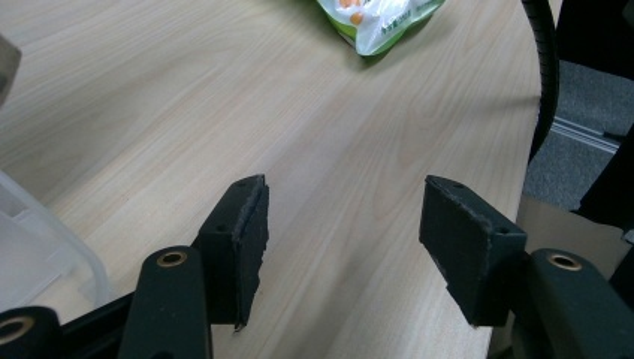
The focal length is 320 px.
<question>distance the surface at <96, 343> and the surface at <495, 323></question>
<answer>85 millimetres</answer>
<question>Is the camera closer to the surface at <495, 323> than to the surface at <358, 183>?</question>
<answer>yes</answer>
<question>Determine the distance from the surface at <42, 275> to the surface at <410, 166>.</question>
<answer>199 millimetres</answer>
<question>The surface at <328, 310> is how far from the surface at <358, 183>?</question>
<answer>75 millimetres</answer>
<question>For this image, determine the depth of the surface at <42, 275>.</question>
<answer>149 millimetres</answer>
